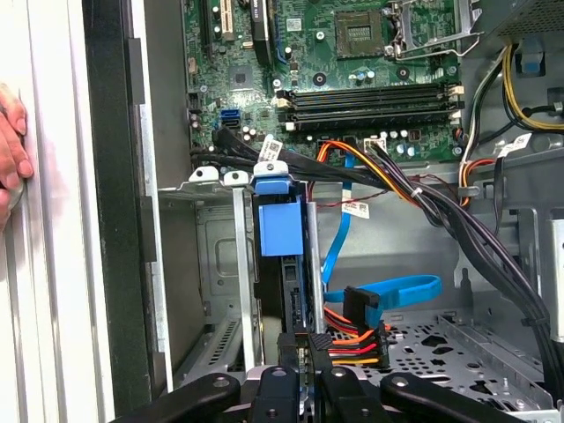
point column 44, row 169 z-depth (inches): 13.6
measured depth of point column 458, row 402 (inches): 3.6
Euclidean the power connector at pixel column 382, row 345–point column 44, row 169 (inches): 13.9
